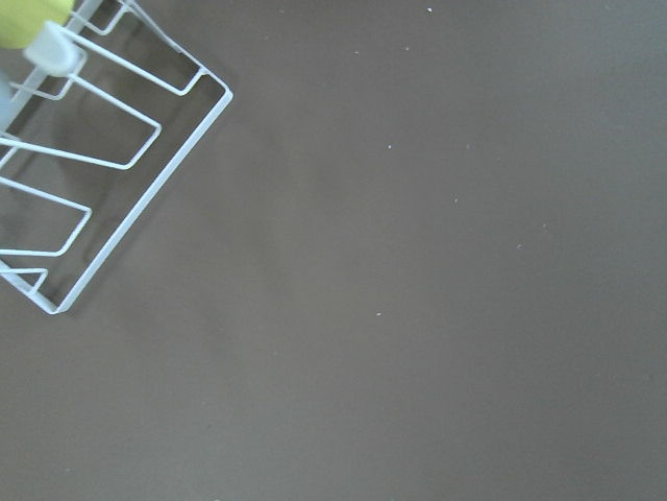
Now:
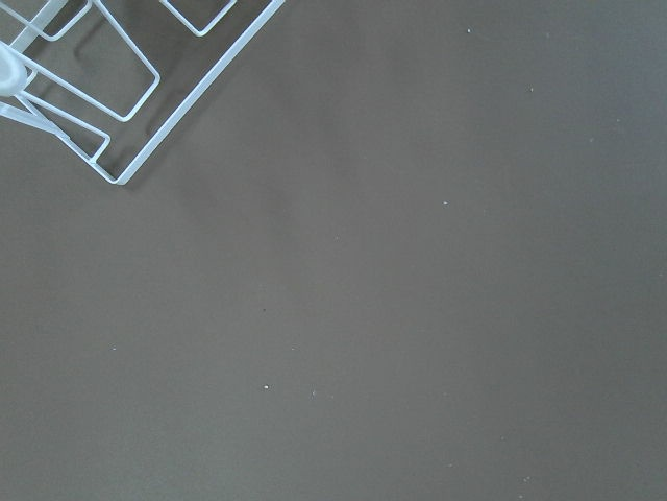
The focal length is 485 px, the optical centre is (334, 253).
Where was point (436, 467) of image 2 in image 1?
out of view
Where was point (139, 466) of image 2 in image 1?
out of view
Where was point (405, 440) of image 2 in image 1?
out of view
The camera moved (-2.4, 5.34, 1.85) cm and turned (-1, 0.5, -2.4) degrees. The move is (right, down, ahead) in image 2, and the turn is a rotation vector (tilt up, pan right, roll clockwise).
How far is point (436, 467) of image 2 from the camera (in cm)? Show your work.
Match in image 1: out of view, so can't triangulate
Depth ≈ 38.9 cm
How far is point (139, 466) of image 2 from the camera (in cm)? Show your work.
Match in image 1: out of view, so can't triangulate
Depth ≈ 39.4 cm
